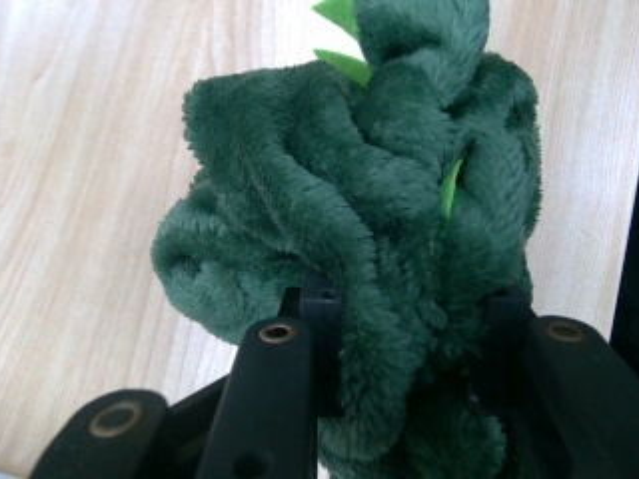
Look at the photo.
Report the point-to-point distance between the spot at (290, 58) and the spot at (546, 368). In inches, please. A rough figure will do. about 9 inches
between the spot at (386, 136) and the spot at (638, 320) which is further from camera the spot at (638, 320)
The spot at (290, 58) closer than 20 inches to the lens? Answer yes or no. yes
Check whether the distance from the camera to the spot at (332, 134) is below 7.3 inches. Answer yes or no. yes
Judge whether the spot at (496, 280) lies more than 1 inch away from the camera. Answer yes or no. yes
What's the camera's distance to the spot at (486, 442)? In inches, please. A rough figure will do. about 3 inches
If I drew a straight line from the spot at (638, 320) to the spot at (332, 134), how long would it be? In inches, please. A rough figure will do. about 11 inches
